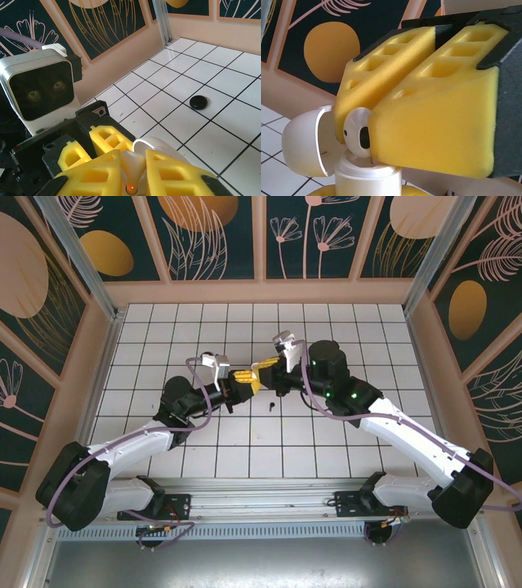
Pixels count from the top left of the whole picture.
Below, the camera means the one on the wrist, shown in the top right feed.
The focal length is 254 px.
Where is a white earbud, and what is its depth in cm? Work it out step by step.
Location: (356, 131)
Opposite edges: (357, 107), (357, 156)
Size in the image = 156 - 107 = 49 px
Actual size ≈ 1.5 cm
Depth = focal length * actual size / size in the image = 254 * 1.5 / 49 = 7.8 cm
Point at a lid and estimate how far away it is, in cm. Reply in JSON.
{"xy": [304, 143], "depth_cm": 7.6}
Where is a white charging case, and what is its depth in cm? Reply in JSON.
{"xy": [363, 191], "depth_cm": 7.0}
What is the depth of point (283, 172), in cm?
52.8
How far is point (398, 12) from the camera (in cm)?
67.1
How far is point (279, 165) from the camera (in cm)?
54.2
